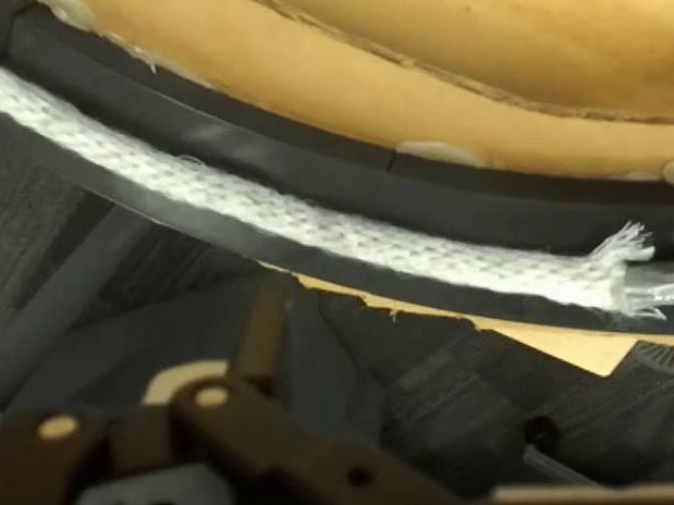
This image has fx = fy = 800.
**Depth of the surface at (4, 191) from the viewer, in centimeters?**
171.7

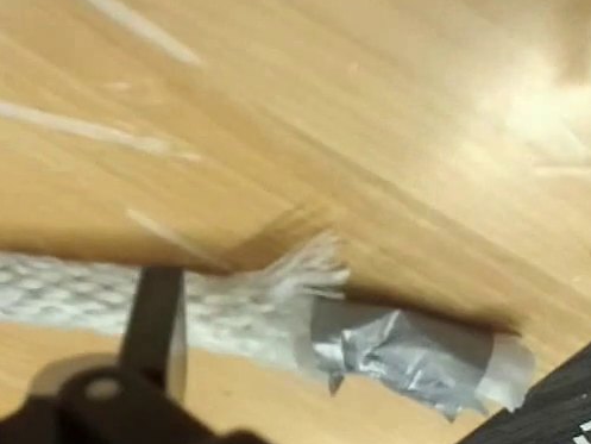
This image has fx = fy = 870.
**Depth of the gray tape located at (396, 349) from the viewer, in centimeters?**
21.2

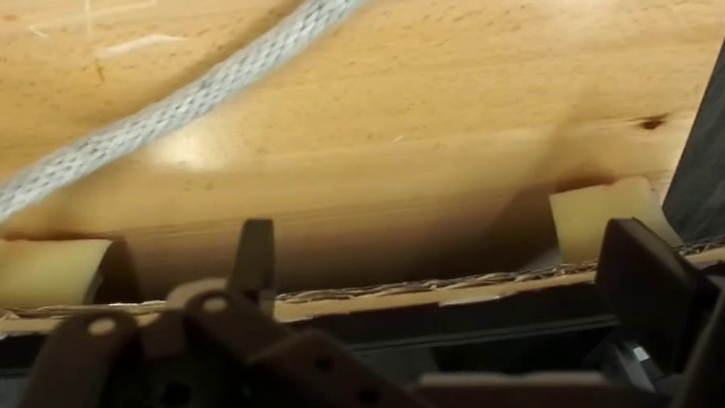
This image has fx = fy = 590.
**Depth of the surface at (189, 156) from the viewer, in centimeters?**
32.5

